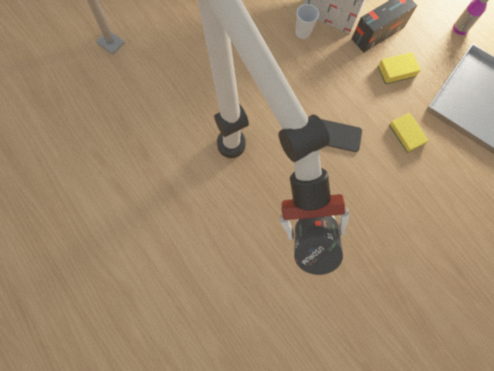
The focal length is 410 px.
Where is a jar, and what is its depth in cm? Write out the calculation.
Pixel: (318, 245)
Edge pixels: (315, 218), (320, 274)
Size in pixels = √((320 − 315)² + (274 − 218)²) = 56 px
Actual size ≈ 10.5 cm
Distance from the camera = focal length × actual size ÷ size in pixels = 410 × 10.5 ÷ 56 = 76.9 cm
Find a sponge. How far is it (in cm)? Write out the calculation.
Pixel: (398, 68)
Edge pixels: (380, 72), (417, 63)
Size in pixels = √((417 − 380)² + (72 − 63)²) = 38 px
Actual size ≈ 11.0 cm
Distance from the camera = focal length × actual size ÷ size in pixels = 410 × 11.0 ÷ 38 = 118.7 cm
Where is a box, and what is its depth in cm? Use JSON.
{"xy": [382, 22], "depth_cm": 118.7}
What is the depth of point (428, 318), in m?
1.04
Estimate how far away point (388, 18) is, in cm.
119.3
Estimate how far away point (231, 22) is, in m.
0.66
